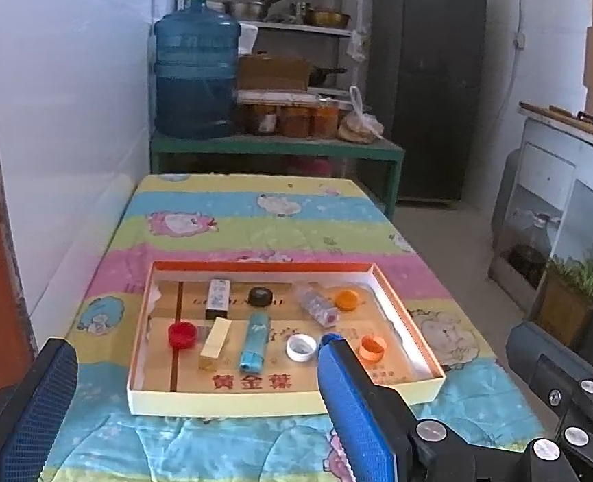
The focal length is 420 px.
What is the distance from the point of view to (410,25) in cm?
201.1

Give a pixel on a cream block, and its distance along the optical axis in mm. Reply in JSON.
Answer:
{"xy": [215, 346], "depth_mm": 407}

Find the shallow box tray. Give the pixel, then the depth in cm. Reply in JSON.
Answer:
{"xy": [277, 398], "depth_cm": 34.8}

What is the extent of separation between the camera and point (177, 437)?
322 mm

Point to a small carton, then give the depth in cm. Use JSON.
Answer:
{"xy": [219, 297], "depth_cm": 49.1}

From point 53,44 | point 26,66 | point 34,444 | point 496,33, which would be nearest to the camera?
point 34,444

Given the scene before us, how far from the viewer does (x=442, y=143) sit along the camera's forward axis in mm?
2359

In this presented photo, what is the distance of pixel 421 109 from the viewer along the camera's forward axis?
7.348ft

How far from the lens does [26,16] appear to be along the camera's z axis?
0.265 m

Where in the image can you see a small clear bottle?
(314,303)

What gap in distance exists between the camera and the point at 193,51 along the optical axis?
1.128 metres

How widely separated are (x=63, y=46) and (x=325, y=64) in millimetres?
2317

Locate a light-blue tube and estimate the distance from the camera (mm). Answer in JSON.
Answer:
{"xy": [254, 344], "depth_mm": 428}

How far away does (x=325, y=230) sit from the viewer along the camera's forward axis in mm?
746

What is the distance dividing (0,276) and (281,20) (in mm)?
2177

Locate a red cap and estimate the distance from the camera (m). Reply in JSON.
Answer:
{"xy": [182, 333], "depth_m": 0.429}

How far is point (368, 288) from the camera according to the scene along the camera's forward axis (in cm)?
57.5

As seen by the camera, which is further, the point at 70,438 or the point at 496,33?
the point at 496,33

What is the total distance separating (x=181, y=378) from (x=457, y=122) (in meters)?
2.362

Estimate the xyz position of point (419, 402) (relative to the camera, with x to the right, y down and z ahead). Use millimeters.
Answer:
(132, 161, 397)

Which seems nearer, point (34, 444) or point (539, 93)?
point (34, 444)

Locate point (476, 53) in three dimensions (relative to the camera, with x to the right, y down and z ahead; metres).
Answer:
(1.103, -1.052, 2.136)

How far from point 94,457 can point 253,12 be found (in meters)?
2.265
